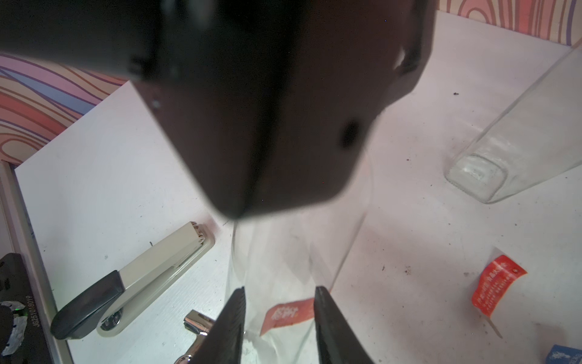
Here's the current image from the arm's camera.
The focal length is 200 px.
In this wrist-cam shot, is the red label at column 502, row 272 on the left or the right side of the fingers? Right.
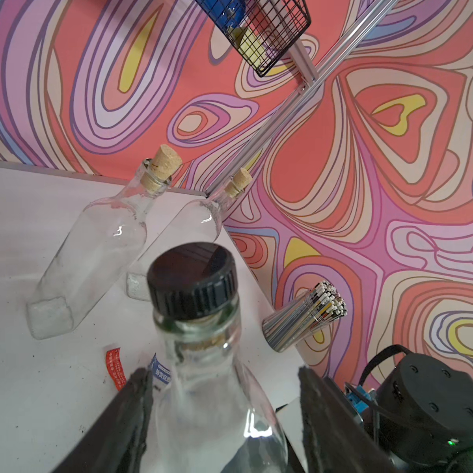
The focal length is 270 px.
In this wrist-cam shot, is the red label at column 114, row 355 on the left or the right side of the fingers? Left.
